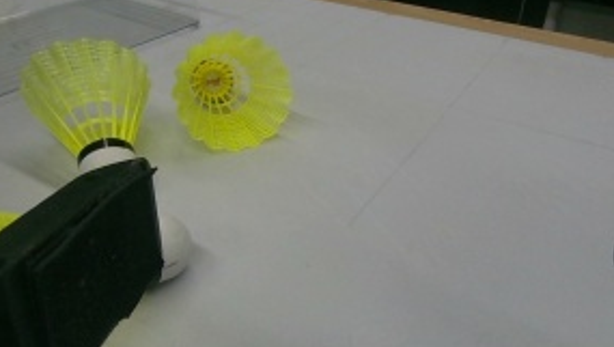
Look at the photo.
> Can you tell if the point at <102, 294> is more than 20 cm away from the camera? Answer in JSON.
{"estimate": false}
